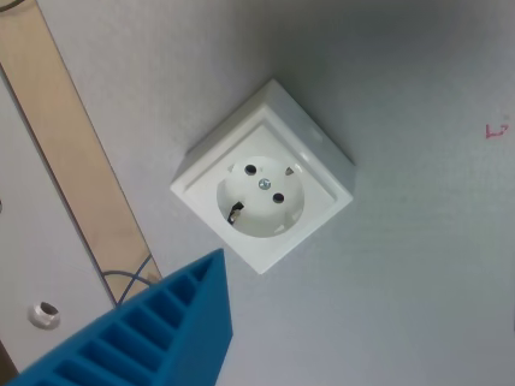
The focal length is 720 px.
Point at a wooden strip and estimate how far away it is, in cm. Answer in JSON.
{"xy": [60, 120], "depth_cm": 43.8}
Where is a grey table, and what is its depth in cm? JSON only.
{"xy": [433, 229], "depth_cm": 47.9}
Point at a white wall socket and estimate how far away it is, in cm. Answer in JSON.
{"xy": [262, 177], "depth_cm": 41.6}
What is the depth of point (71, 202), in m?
0.462
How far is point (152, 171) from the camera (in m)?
0.455
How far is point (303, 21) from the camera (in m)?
0.417
